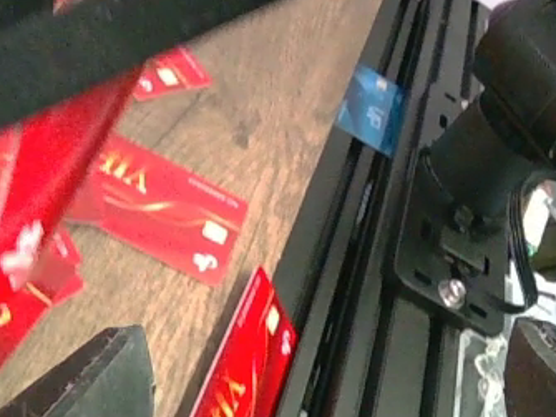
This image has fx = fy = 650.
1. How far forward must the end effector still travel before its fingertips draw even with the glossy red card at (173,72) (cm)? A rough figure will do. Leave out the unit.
27
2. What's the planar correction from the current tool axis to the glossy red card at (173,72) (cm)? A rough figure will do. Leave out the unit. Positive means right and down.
[-9, 5]
